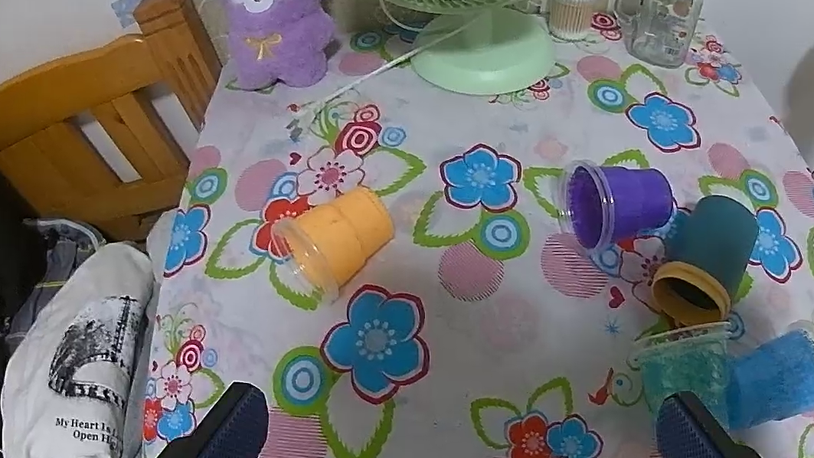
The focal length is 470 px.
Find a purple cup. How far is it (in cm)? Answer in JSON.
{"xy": [619, 203], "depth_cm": 34.4}
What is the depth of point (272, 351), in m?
0.362
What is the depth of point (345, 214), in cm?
35.7
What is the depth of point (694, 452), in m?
0.087
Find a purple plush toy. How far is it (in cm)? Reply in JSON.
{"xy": [275, 2], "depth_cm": 44.2}
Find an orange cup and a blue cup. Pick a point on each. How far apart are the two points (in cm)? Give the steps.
Orange cup: at (336, 237), depth ≈ 34.4 cm
Blue cup: at (780, 381), depth ≈ 26.7 cm
Gap across the image ≈ 33.5 cm
Depth gap = 34.4 − 26.7 = 7.7 cm
Total distance = √(gap across the image² + depth gap²) = √(33.5² + 7.7²) = 34.4 cm
